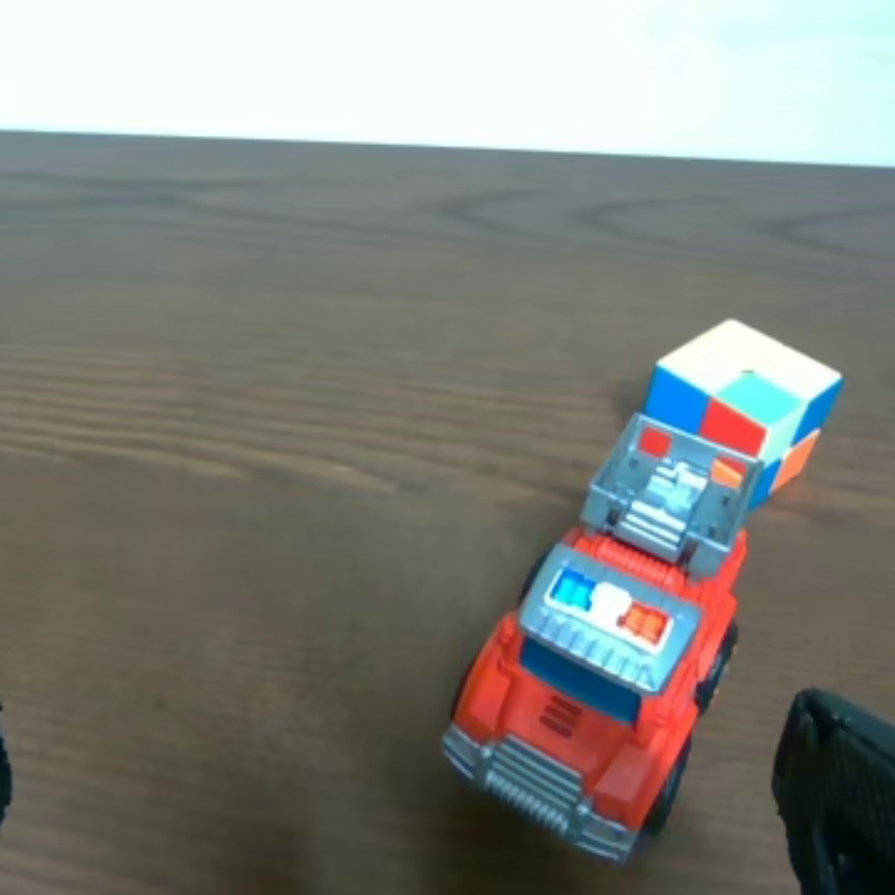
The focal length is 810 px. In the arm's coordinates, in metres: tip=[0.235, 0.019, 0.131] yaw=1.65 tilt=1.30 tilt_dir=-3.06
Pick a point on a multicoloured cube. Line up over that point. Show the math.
Multicoloured cube: at (739, 389)
Spot straight below the gripper: below the image
Offset right in the image: about 0.132 m
Offset up in the image: about 0.186 m
Image right, in the arm's axes = (cos(yaw), sin(yaw)) = (cos(1.65), sin(1.65)) = (-0.079, 0.997)
Image up, in the arm's axes = (-sin(yaw), cos(yaw)) = (-0.997, -0.079)
Move = offset right * image right + offset up * image up = 0.132 * (-0.079, 0.997) + 0.186 * (-0.997, -0.079) = (-0.196, 0.117) m
Goal = tip + move = (0.235, 0.019) + (-0.196, 0.117) = (0.039, 0.136) m
Distance to move = sqrt((-0.196)^2 + 0.117^2) = 0.228 m
Lined up before the move (within 0.02 m)? 0.228 >= 0.02, so no
